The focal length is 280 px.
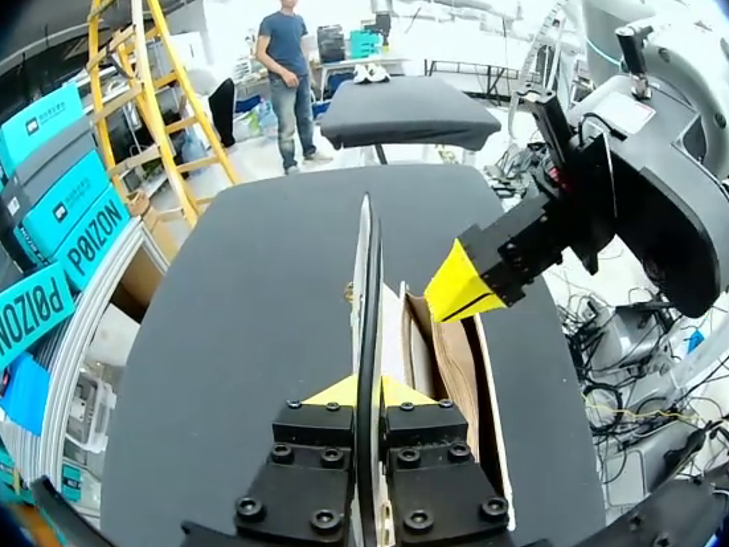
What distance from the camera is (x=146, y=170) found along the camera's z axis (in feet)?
9.115

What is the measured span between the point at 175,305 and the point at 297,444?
1.572 ft

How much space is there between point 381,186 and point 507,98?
4714 millimetres

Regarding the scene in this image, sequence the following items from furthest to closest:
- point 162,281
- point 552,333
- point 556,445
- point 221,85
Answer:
point 221,85 > point 162,281 > point 552,333 > point 556,445

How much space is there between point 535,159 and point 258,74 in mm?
4065

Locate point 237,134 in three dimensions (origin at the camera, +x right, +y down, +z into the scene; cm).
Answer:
(-180.1, -197.0, 332.8)

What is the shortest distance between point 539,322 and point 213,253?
592 millimetres

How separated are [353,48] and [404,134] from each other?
3.709m

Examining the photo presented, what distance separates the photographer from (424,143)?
972 millimetres

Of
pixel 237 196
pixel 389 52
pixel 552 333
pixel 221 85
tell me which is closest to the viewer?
pixel 552 333

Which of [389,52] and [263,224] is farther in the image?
[389,52]

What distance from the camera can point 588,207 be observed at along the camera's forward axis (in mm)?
99

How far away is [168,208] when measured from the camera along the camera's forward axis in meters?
2.329

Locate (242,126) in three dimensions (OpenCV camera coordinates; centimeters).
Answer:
(-171.9, -207.4, 329.6)

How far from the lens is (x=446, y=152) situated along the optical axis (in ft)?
6.155

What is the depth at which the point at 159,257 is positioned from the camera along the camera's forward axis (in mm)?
853

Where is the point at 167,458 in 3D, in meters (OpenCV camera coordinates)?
(-0.267, 0.246, 0.242)

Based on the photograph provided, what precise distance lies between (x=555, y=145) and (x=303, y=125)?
2.622 m

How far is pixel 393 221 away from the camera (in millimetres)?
515

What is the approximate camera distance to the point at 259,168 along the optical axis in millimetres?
2613

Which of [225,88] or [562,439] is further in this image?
[225,88]

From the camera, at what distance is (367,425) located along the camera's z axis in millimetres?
88

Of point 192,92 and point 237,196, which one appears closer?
point 237,196
